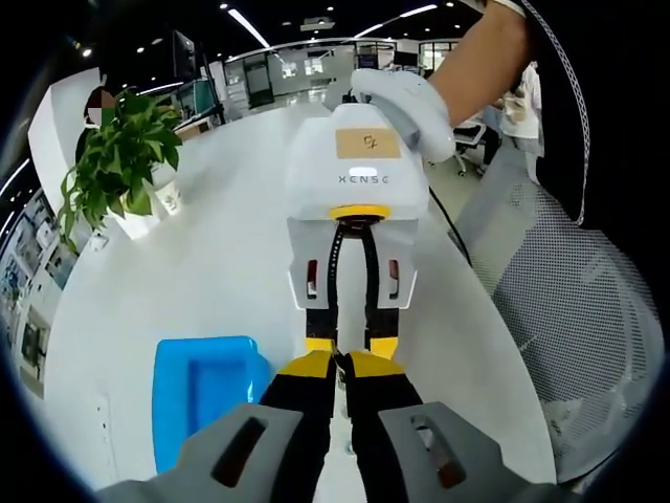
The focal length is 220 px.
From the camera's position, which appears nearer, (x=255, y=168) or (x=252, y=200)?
(x=252, y=200)

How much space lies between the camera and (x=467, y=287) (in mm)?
237

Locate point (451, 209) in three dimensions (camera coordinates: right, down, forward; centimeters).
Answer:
(84.8, -33.1, 148.7)

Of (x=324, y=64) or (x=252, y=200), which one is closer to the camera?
(x=252, y=200)

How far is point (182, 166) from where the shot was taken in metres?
0.696

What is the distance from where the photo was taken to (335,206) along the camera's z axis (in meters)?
0.091

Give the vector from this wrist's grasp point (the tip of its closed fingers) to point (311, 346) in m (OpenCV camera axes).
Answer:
(-0.023, 0.008, 0.032)

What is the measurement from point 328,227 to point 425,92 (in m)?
0.101

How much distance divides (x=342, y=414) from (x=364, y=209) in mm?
179

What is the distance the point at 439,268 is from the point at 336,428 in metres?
0.218

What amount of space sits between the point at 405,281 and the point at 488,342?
0.480ft

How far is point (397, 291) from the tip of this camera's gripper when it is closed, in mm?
58

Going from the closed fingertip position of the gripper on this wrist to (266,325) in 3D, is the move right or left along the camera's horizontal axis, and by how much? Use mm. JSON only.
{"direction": "left", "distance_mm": 85}

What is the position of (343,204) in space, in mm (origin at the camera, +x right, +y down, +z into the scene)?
(2, -20, 89)

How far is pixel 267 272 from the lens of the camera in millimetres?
282

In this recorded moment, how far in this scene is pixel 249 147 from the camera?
0.673 m

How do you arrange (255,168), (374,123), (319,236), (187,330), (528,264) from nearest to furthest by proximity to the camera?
(374,123) < (319,236) < (528,264) < (187,330) < (255,168)

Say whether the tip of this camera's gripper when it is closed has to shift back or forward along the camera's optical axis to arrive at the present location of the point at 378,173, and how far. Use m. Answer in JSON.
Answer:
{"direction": "back", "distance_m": 0.035}

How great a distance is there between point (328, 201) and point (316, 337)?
0.332 feet

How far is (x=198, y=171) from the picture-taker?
602mm

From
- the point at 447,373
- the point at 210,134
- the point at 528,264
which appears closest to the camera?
the point at 447,373

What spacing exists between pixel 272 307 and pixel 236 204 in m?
0.265

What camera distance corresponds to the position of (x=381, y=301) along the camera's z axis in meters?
0.147

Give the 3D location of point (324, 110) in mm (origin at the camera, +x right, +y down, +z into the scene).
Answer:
(-80, -760, 1001)

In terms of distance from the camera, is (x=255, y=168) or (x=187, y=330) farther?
(x=255, y=168)

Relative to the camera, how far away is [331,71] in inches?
166.42

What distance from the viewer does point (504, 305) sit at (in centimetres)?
22.5
